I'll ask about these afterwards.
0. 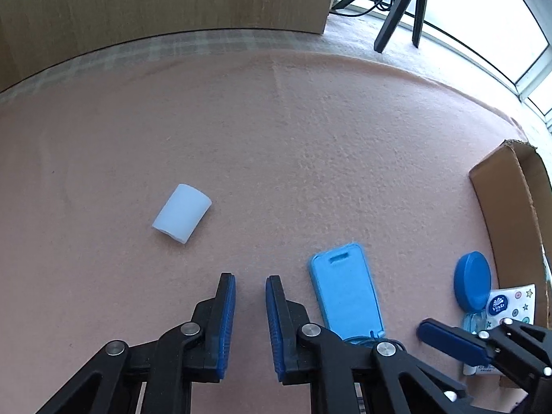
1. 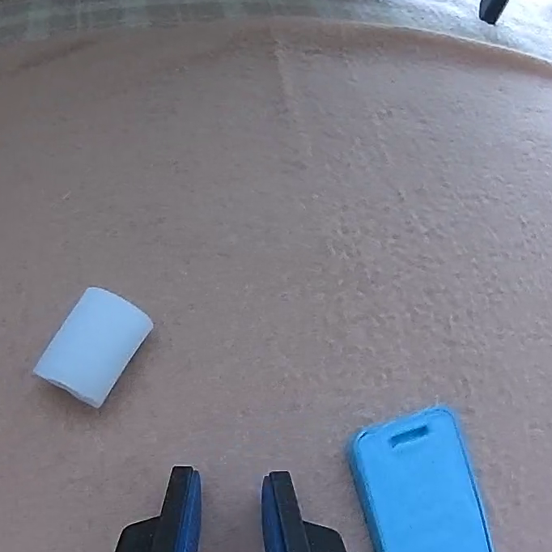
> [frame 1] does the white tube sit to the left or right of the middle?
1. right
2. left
2. left
